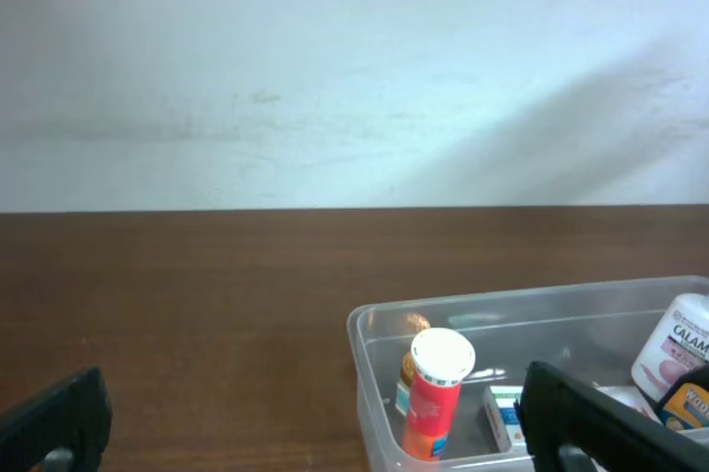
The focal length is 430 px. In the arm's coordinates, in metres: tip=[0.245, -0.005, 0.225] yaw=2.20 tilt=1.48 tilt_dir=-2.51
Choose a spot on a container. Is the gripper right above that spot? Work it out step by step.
Container: at (578, 327)
Where the gripper would land: below the image
Error right in the image ≈ 0.226 m
Error up in the image ≈ 0.210 m
Image right, in the arm's axes = (cos(yaw), sin(yaw)) = (cos(2.20), sin(2.20)) = (-0.589, 0.808)
Image up, in the arm's axes = (-sin(yaw), cos(yaw)) = (-0.808, -0.589)
Move = error right × image right + error up × image up = 0.226 × (-0.589, 0.808) + 0.210 × (-0.808, -0.589) = (-0.303, 0.059) m
Target = tip + move = (0.245, -0.005) + (-0.303, 0.059) = (-0.058, 0.054) m
Distance to move = √((-0.303)² + 0.059²) = 0.309 m
Lined up (within 0.02 m)? 0.309 ≥ 0.02, so no
